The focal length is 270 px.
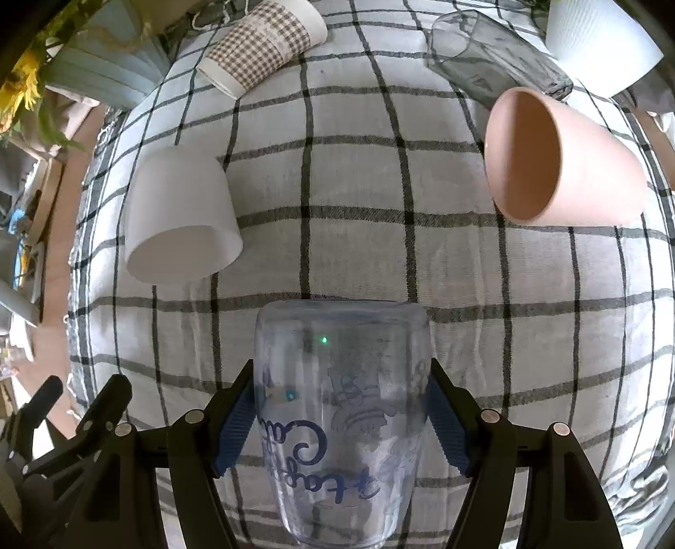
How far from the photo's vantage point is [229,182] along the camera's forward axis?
0.166 m

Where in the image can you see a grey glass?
(494, 60)

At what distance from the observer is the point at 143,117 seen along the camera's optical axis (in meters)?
0.208

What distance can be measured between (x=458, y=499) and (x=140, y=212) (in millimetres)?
246

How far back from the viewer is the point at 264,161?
0.164 meters

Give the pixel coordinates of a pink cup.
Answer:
(559,164)

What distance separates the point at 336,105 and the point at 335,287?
0.129 m

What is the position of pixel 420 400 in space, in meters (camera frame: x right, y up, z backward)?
(0.028, -0.043, -0.081)

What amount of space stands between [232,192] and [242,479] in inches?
7.82

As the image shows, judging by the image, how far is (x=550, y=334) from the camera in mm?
120

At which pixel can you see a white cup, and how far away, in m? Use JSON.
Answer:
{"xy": [181, 216], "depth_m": 0.104}

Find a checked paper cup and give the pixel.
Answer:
(263, 47)

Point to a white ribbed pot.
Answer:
(598, 38)

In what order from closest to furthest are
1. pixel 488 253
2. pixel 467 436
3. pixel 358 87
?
pixel 467 436 < pixel 488 253 < pixel 358 87

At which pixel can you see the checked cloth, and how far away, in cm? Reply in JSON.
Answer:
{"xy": [360, 237], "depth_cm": 14.7}

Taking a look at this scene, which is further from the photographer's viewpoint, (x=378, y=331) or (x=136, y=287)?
(x=136, y=287)

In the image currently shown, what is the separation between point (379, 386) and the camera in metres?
0.073

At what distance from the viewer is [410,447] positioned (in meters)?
0.075

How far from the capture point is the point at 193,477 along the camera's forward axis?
0.044m

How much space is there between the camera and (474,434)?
61mm

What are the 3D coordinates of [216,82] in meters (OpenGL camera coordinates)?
(-0.092, 0.148, -0.149)

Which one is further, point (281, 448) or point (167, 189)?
point (167, 189)

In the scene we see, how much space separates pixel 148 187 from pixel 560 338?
248mm
